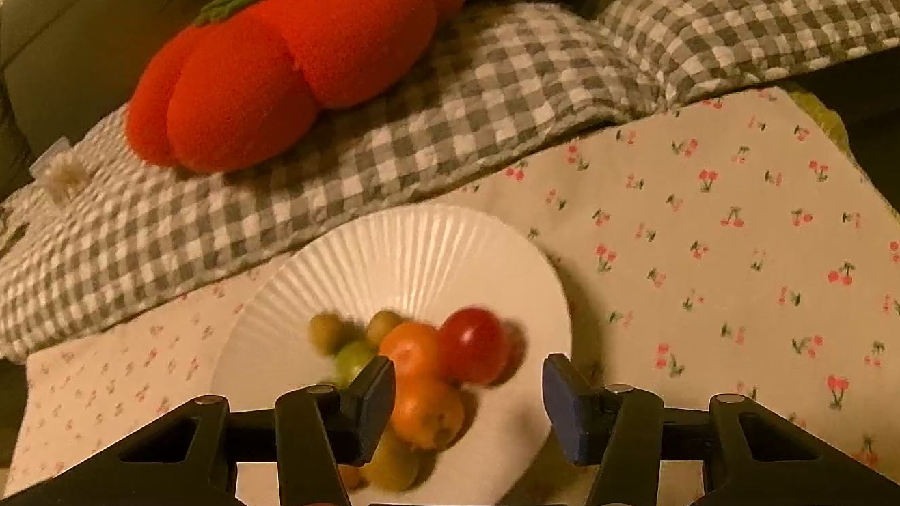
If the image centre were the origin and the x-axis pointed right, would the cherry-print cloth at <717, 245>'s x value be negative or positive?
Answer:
positive
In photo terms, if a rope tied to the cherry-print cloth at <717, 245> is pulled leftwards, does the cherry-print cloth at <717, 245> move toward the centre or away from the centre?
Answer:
toward the centre
